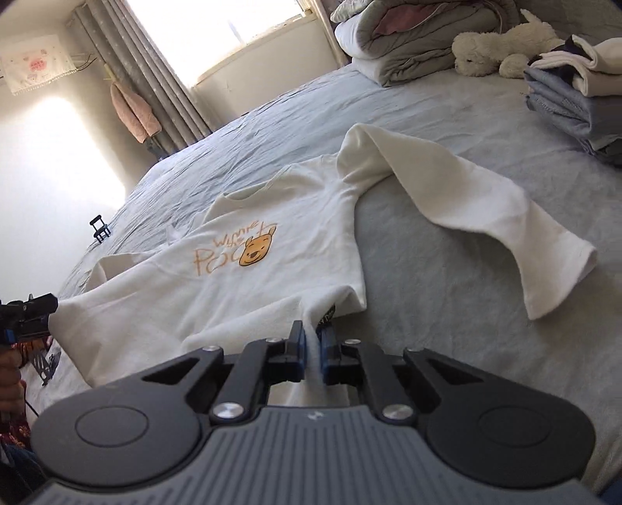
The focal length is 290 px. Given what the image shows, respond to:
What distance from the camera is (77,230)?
1651 millimetres

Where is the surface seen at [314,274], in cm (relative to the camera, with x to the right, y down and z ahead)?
(0.1, 1.5, 26.8)

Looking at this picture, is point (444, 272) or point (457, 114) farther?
point (457, 114)

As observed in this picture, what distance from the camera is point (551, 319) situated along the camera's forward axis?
0.14m

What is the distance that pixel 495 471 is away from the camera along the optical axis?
0.03 m

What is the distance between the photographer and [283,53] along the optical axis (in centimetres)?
207.3

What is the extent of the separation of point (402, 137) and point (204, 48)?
9.135ft

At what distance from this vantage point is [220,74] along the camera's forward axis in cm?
219.0

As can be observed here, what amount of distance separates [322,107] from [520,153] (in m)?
0.64

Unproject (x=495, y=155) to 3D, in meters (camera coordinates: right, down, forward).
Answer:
(0.215, -0.122, 0.278)

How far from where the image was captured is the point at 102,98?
1946 mm

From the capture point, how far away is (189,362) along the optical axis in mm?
78

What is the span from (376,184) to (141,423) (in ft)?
1.12

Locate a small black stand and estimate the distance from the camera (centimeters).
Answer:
[100, 229], 106.7 centimeters

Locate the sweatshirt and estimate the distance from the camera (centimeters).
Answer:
(271,280), 29.1 centimeters

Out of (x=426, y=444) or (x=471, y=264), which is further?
(x=471, y=264)

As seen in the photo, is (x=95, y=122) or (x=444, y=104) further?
(x=95, y=122)

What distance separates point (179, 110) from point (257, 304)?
2.74m

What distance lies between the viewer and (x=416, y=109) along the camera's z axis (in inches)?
18.20
